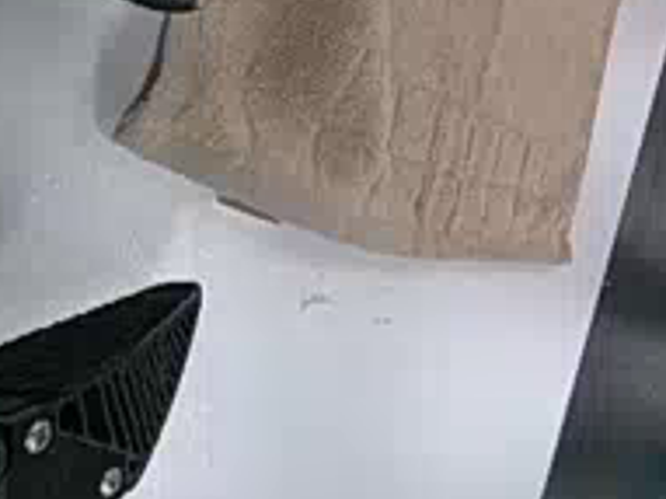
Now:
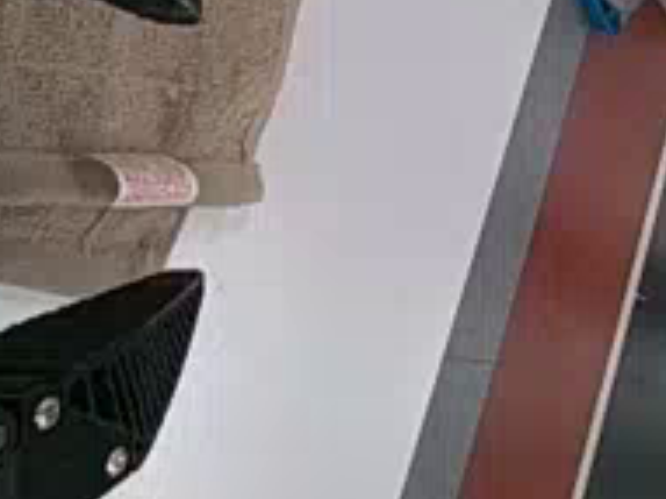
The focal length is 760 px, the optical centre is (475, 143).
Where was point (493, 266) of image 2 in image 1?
hidden
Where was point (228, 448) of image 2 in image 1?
[496, 416]
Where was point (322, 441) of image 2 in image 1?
[531, 411]
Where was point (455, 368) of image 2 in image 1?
hidden
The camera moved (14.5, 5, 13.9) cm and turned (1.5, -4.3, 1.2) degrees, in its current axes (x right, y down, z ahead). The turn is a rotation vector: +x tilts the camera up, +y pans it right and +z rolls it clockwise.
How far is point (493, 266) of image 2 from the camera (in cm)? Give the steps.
In image 1: hidden, so can't triangulate
Depth by eye: about 214.4 cm
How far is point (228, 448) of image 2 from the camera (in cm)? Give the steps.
In image 1: (496, 416)
Lens distortion: small
Without the rotation = (496, 416) rotated by (-1.5, 4.3, -1.2) degrees = (560, 439)
Shift in x = 560 - 228 = 332 px
Pixels from centre = 560 - 475 = 85 px
Depth = (focal length * move right - pixels from centre * move ahead) / shift = (760 * 14.5 - 85 * 13.9) / 332 = (11020 - 1181.5) / 332 = 9838.5 / 332 = 29.6 cm
